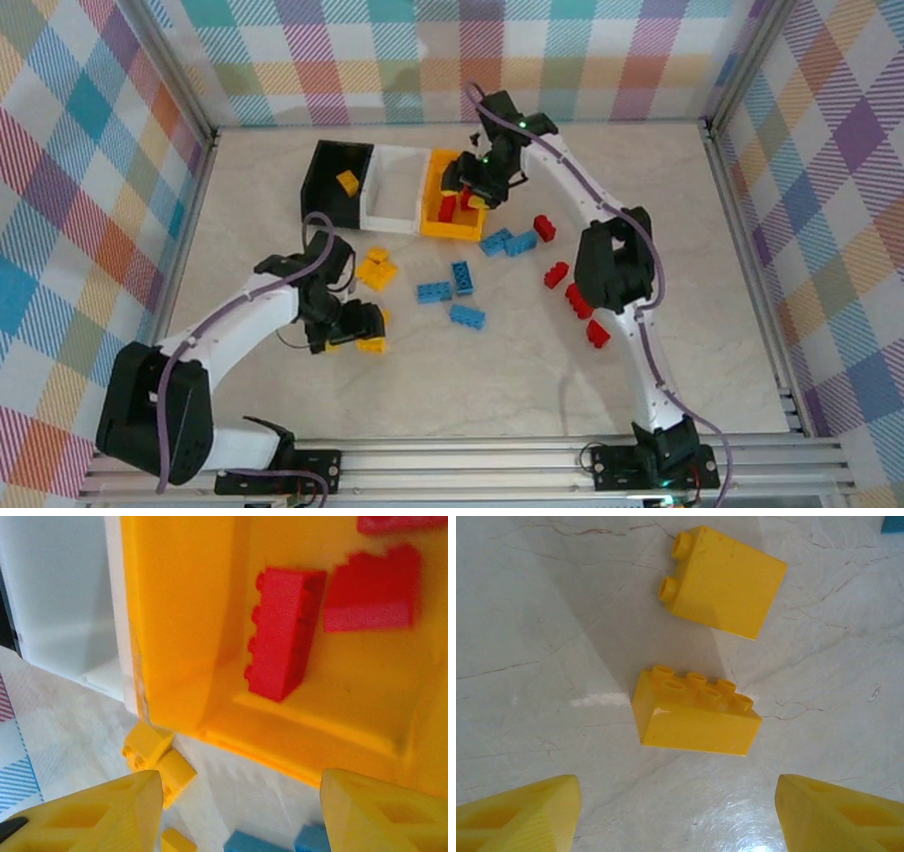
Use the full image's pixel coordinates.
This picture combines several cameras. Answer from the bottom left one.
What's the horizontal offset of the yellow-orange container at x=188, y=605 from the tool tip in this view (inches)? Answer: Left: 0.9 inches.
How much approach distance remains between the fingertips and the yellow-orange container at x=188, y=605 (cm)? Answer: 6.0 centimeters.
